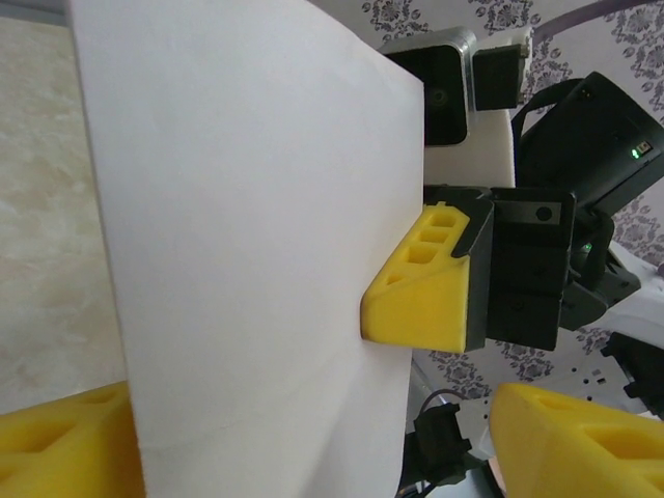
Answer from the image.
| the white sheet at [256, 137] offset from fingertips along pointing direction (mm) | 10 |
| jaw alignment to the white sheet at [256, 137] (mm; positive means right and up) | [-14, 57] |
